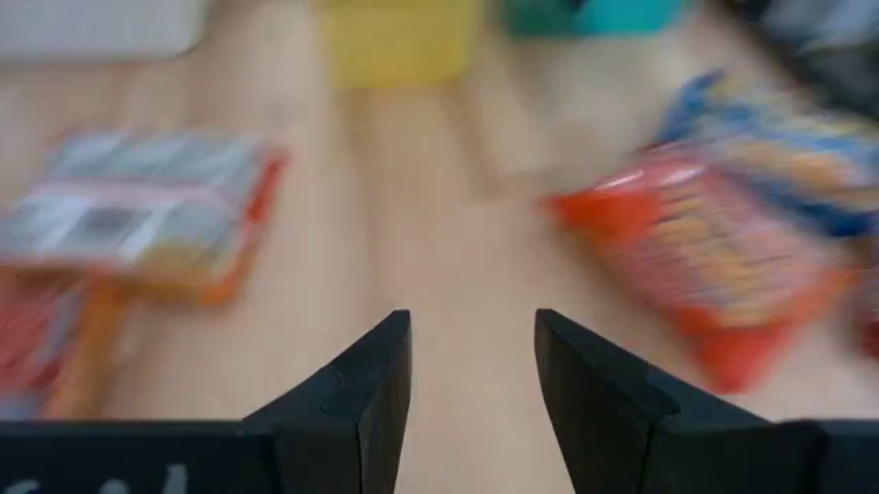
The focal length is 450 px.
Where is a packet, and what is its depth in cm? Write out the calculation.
Pixel: (721, 262)
Endpoints: (634, 168), (790, 334)
Size in the image = √((790 - 634)² + (334 - 168)²) = 228 px
Physical size ≈ 12.0 cm
Depth = focal length × physical size / size in the image = 450 × 12.0 / 228 = 23.7 cm
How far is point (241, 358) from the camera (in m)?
0.234
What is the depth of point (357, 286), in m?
0.261
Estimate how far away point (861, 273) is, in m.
0.284
